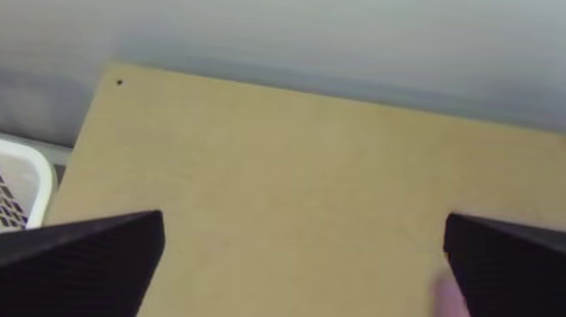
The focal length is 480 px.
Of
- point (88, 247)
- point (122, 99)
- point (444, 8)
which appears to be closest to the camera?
point (88, 247)

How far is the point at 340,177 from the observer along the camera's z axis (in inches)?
19.61

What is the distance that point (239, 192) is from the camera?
482mm

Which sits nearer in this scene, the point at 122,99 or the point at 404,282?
the point at 404,282

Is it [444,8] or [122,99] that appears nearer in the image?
[444,8]

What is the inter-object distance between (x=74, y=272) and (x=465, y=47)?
1.747 feet

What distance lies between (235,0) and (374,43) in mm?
167

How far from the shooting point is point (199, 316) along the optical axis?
0.419 m

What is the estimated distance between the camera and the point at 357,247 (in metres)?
0.461

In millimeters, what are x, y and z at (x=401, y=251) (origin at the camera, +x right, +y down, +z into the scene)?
(118, 96, 461)

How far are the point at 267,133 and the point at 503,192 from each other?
27.7cm

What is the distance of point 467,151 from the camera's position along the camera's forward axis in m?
0.523

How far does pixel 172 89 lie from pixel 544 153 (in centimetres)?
46.2

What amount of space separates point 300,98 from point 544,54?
0.307 metres

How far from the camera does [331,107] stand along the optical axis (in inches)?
21.30

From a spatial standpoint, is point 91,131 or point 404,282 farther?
point 91,131

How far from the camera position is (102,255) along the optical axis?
0.255ft

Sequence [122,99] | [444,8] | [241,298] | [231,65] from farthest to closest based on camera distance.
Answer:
1. [231,65]
2. [122,99]
3. [444,8]
4. [241,298]

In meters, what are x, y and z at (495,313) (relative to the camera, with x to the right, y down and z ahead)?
(0.041, 0.031, 0.083)

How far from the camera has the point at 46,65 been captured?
63.9cm

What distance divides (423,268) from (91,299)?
0.425 m

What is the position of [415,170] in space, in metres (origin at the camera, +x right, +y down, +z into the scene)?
(0.145, 0.015, 0.508)

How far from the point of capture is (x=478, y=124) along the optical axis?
0.544 metres
